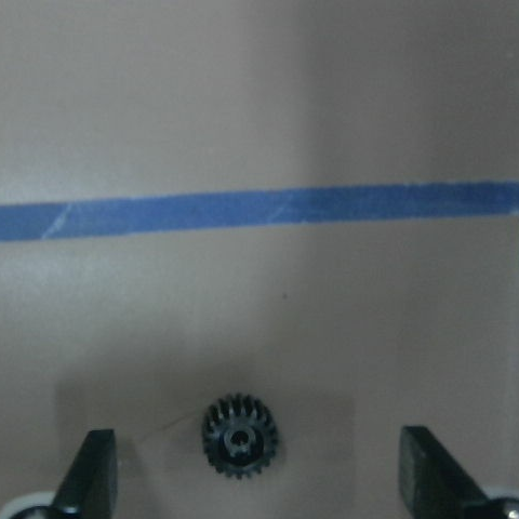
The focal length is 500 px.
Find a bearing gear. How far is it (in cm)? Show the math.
Pixel: (240, 431)
Edges: (226, 397), (251, 473)
Size in pixels = sqrt((251 - 226)**2 + (473 - 397)**2) = 80 px
Real size ~ 2.4 cm
Depth = focal length * real size / size in pixels = 500 * 2.4 / 80 = 15.0 cm
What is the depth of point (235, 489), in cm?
15.6
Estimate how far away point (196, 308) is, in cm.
14.6
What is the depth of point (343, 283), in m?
0.148
